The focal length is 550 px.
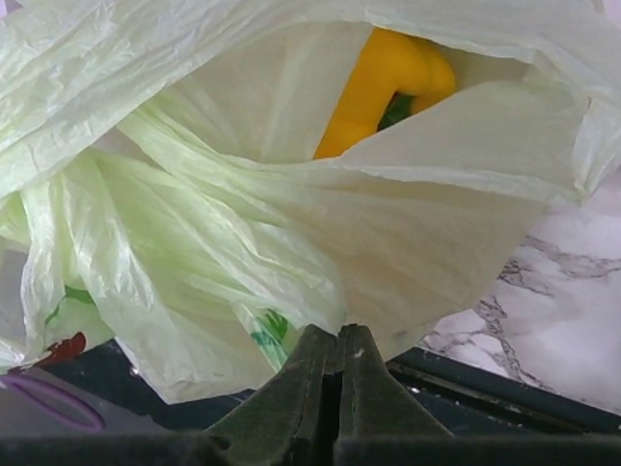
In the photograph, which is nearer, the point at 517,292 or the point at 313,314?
the point at 313,314

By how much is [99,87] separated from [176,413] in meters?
0.372

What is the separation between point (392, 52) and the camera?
7.04 inches

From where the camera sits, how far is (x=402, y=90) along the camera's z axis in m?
0.191

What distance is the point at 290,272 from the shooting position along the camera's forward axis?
0.142 m

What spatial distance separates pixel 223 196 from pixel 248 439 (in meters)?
0.082

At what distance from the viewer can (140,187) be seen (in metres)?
0.148

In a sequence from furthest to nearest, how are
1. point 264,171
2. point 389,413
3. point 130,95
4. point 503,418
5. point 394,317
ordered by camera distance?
1. point 503,418
2. point 394,317
3. point 264,171
4. point 130,95
5. point 389,413

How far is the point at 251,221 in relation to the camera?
0.144m

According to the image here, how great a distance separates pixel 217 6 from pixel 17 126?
0.050m

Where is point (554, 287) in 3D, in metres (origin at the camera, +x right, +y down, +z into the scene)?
(0.121, 0.027, 0.264)

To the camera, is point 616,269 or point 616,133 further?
point 616,269

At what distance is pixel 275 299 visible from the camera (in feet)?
0.467

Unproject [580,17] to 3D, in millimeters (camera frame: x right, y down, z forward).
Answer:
(76, -61, 152)

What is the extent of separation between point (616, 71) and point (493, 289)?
14.7 cm

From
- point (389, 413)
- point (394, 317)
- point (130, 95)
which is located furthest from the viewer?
point (394, 317)

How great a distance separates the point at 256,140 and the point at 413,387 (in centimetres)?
22.2

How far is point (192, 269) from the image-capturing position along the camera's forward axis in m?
0.152

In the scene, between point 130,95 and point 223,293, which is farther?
point 223,293

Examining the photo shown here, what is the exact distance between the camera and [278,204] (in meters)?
0.147

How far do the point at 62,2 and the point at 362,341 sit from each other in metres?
0.095

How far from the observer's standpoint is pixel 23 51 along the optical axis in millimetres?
121

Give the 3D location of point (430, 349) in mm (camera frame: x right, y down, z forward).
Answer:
(69, 68, 311)
